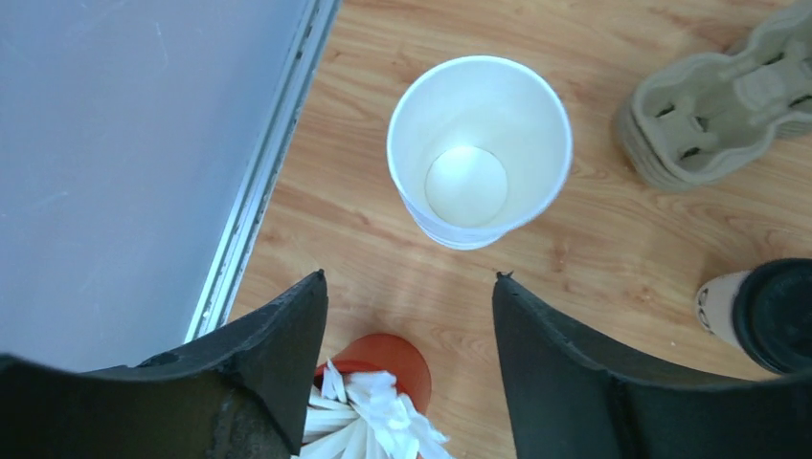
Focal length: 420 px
1. Which side of the fingers is the black lid on, and how far over, in centimeters? Round it.
For the black lid: 26 centimeters to the right.
2. Which side of the fingers is the cup @ [481, 133] on, and how far over, in centimeters? Round it.
Probably 5 centimeters to the right.
3. How far does the hand have to reach forward to get level with the cup @ [481, 133], in centimeters? Round it.
14 centimeters.
